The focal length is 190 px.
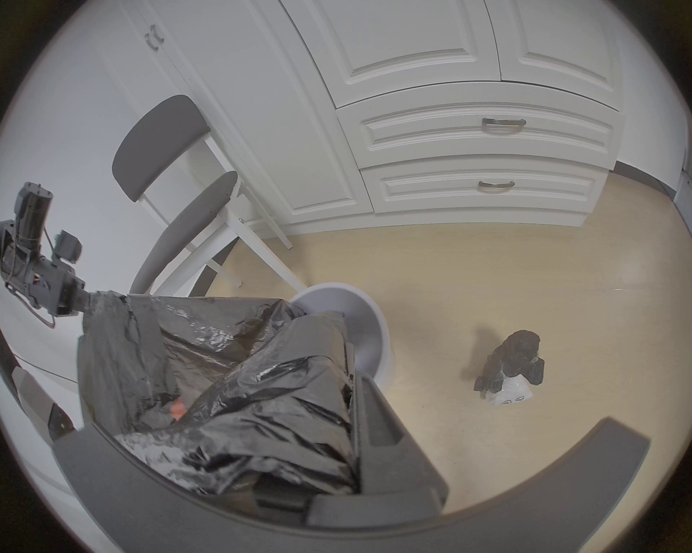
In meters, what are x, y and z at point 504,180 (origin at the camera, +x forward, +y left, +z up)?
(0.395, -0.450, 0.274)

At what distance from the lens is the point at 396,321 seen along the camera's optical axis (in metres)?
0.497

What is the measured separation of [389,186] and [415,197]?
9.1 centimetres

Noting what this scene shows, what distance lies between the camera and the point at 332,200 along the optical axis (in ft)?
2.153

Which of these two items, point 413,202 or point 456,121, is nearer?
point 456,121

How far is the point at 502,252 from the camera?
475mm

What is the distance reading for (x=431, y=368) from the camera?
1.304 feet

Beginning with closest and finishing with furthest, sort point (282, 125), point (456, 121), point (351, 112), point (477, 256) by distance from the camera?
point (456, 121), point (351, 112), point (282, 125), point (477, 256)

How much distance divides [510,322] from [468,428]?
27.6cm

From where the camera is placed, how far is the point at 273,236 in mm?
973

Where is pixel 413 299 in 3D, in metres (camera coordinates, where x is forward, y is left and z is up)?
(0.513, -0.192, -0.064)

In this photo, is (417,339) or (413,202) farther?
(413,202)

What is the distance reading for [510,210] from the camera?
1.538ft

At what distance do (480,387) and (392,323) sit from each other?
27.1 centimetres

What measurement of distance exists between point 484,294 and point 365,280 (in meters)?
0.362

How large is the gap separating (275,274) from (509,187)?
3.040ft

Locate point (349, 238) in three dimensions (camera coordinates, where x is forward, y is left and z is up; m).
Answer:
(0.758, -0.013, 0.159)

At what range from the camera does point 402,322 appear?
0.491 metres

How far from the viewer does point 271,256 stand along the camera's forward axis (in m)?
0.441

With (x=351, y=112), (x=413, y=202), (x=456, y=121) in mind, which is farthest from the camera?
(x=413, y=202)

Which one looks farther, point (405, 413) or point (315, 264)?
point (315, 264)

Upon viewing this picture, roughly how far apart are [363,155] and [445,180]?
0.248 m

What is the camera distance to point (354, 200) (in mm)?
635
